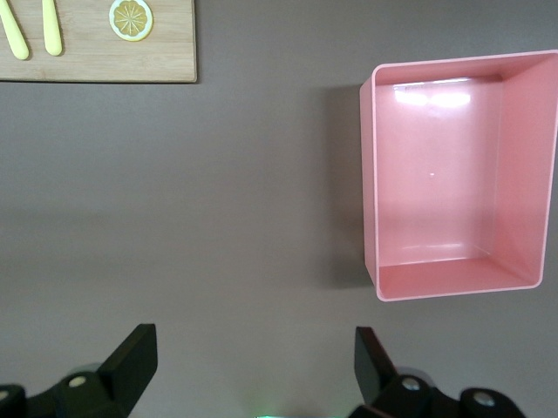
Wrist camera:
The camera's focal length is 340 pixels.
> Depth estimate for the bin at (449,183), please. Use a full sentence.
The depth of the bin at (449,183) is 546 millimeters.
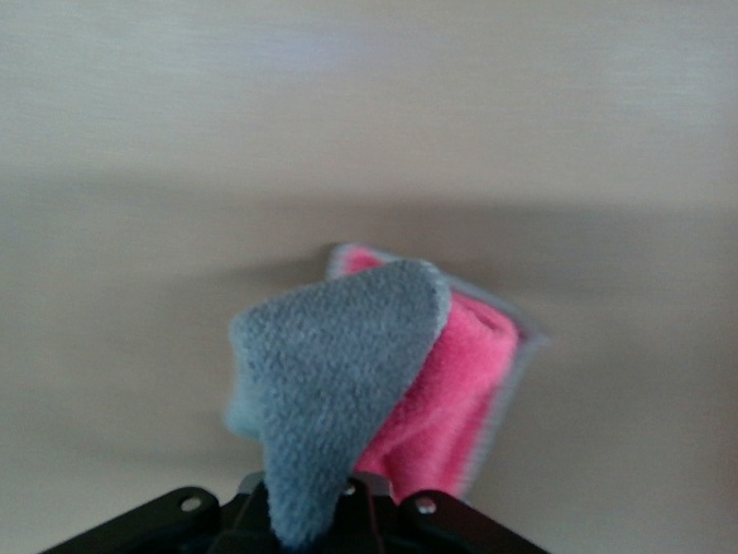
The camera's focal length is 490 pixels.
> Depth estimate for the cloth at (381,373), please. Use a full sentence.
The depth of the cloth at (381,373) is 122 millimeters.
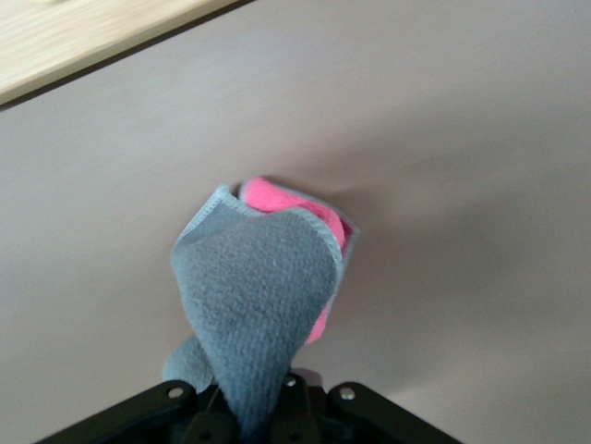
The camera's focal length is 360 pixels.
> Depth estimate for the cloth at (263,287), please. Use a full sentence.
The depth of the cloth at (263,287) is 123 millimeters.
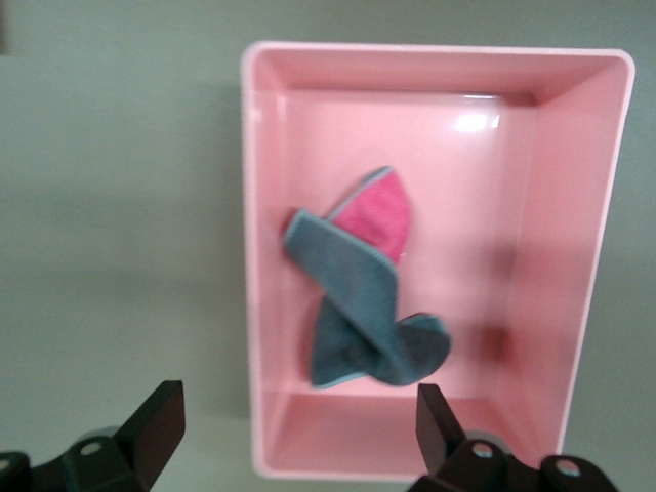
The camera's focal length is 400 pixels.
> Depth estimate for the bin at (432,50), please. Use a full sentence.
The depth of the bin at (432,50) is 227 millimeters.
